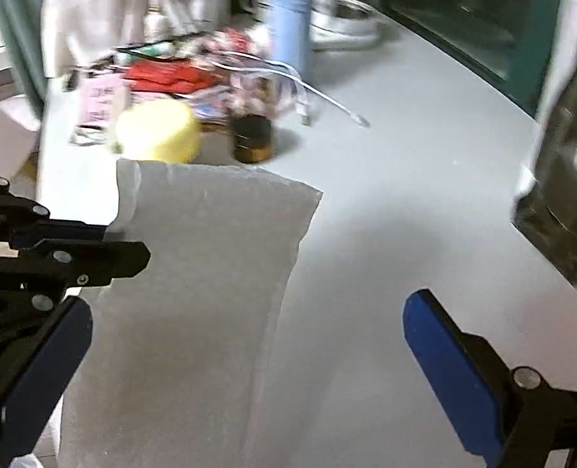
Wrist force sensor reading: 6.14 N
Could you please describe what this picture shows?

A robotic gripper is positioned over a pale tabletop with a thin, light grey sheet by its left finger, while assorted items, including a yellow object and red packaging, appear blurred in the background.

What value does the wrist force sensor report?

The wrist force sensor reports 6.14 N.

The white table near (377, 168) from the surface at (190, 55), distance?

13.5 inches.

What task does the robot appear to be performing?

The robot appears to be handling a thin, light grey sheet.

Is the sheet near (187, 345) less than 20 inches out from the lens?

Yes.

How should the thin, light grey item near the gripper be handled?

Gently, by its edge, to avoid creasing.

